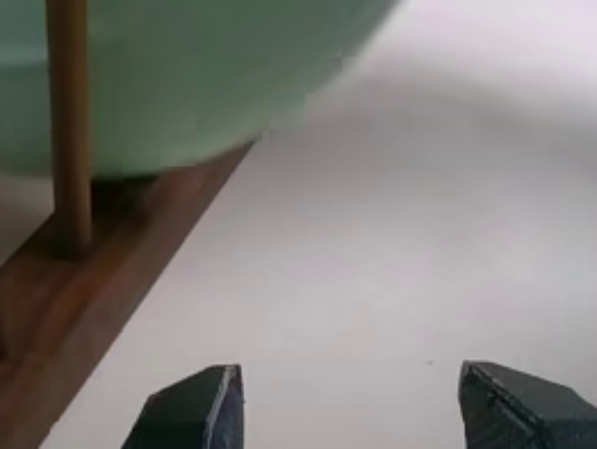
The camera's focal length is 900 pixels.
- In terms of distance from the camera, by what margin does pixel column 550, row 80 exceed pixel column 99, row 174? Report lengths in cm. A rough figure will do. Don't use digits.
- Fifteen centimetres.
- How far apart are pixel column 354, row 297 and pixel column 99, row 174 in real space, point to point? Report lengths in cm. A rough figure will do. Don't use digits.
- Seven centimetres.
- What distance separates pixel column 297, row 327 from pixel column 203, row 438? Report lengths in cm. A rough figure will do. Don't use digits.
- Fifteen centimetres.
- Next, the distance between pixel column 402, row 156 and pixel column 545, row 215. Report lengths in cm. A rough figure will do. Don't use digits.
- Five centimetres.
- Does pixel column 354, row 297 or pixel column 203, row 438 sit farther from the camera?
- Pixel column 354, row 297.
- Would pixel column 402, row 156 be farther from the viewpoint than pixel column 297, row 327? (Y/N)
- Y.
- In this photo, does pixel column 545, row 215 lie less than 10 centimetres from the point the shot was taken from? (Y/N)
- N.
